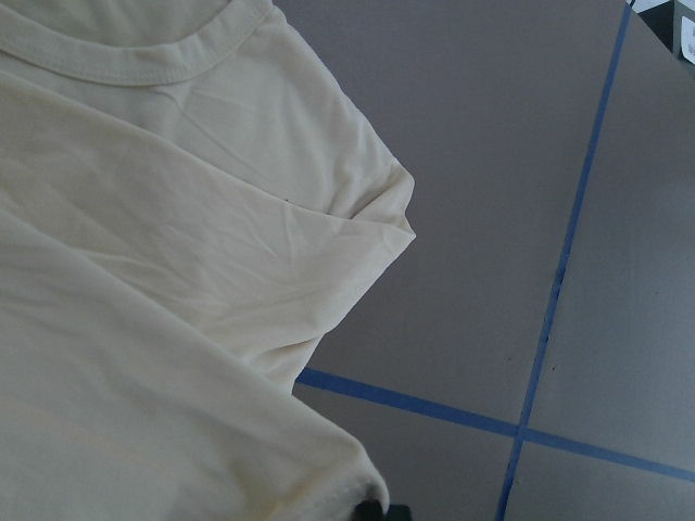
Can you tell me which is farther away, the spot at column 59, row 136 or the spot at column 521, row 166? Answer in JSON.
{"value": "spot at column 521, row 166"}

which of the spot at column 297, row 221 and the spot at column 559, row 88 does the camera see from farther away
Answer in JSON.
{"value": "spot at column 559, row 88"}

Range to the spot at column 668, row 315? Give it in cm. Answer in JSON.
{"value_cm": 52.0}

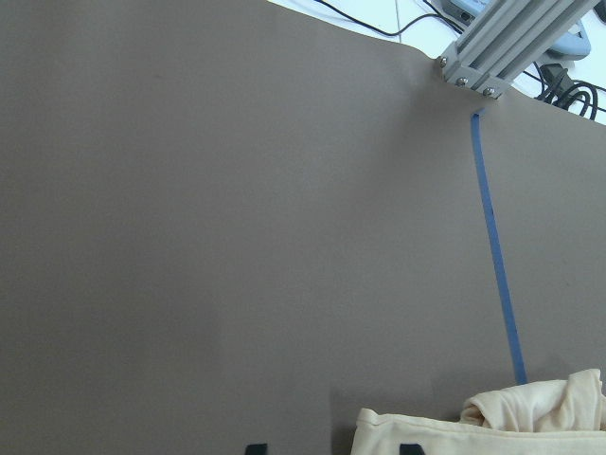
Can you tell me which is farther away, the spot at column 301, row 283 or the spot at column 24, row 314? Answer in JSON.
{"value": "spot at column 301, row 283"}

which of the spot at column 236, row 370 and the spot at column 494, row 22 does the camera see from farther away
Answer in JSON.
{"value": "spot at column 494, row 22"}

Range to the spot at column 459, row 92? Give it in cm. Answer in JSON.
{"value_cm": 42.6}

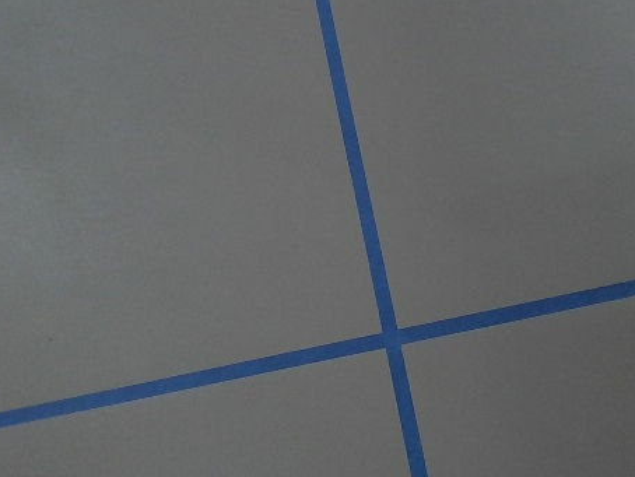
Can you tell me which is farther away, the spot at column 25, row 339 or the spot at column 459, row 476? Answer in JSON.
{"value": "spot at column 25, row 339"}

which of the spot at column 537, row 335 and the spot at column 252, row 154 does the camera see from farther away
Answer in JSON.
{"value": "spot at column 252, row 154"}

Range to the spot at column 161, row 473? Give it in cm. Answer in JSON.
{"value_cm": 41.2}

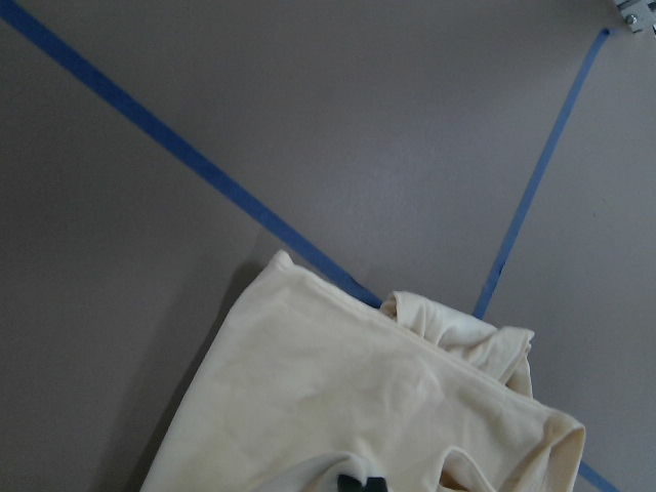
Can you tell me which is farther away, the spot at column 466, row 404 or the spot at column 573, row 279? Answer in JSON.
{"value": "spot at column 573, row 279"}

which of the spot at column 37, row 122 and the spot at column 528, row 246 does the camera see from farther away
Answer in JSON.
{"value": "spot at column 528, row 246"}

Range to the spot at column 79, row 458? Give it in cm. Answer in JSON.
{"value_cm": 20.8}

